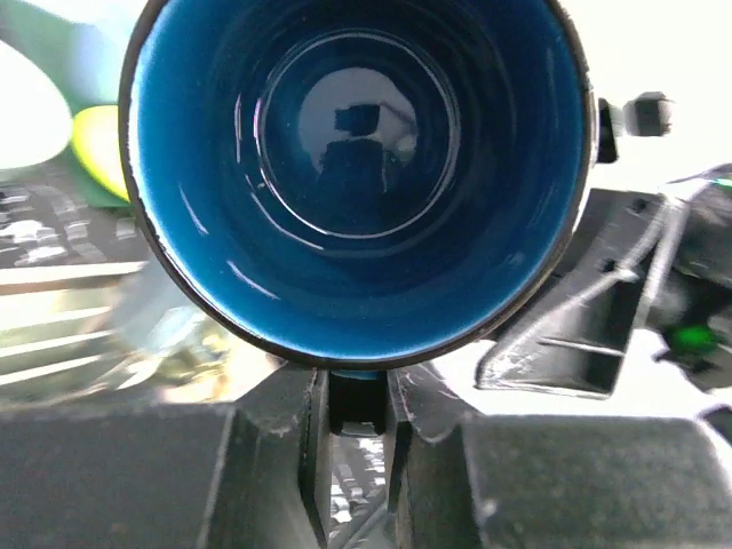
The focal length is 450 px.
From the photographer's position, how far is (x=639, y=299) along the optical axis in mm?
207

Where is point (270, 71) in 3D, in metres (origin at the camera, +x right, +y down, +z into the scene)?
(-0.027, -0.059, 0.125)

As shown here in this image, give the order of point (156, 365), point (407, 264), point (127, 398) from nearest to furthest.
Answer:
point (407, 264), point (127, 398), point (156, 365)

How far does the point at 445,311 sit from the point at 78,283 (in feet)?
1.346

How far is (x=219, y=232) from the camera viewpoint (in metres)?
0.108

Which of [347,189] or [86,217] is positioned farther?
[86,217]

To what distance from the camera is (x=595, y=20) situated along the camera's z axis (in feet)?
2.224

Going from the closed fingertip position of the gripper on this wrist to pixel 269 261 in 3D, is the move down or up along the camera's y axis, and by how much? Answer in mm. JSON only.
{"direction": "up", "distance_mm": 24}

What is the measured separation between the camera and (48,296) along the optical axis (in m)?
0.380

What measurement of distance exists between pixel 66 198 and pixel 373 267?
0.441 m

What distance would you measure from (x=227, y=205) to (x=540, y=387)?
164 millimetres

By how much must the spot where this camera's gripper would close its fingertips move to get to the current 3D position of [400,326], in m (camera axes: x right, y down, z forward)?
(0.010, -0.008, -0.045)

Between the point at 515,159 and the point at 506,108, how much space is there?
0.51 inches

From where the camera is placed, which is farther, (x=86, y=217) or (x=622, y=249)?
(x=86, y=217)

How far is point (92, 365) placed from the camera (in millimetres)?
378

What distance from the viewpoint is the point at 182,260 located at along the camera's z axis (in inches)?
3.54

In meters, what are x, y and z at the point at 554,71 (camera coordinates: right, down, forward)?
(0.037, -0.041, 0.087)

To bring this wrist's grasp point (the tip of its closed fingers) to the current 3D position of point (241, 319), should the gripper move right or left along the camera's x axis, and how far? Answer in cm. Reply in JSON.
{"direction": "left", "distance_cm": 2.4}

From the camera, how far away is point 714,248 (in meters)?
0.254

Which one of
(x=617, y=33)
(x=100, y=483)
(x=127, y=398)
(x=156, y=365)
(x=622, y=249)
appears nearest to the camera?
(x=100, y=483)

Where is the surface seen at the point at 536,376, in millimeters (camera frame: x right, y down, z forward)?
(79, 46, 207)

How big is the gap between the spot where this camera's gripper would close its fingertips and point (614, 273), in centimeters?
12.7

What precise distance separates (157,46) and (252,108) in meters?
0.046

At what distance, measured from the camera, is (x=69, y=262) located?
0.410 metres

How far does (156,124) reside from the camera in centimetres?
8.9

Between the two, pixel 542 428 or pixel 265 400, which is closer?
pixel 542 428

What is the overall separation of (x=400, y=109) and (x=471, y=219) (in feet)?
0.147
